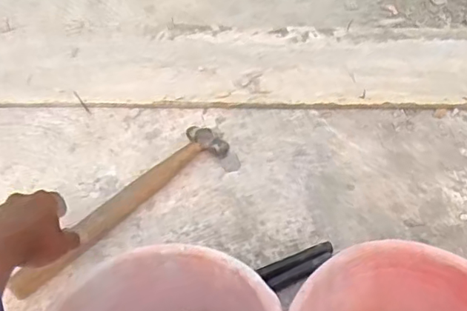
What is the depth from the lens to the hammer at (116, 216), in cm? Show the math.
Edge pixels: (8, 283), (220, 132)
Physical span across the view ≈ 34.8 cm
Span in pixels = √((220 − 8)² + (283 − 132)²) = 260 px
Focal length ≈ 540 px
Depth = focal length × physical span / span in pixels = 540 × 34.8 / 260 = 72.3 cm
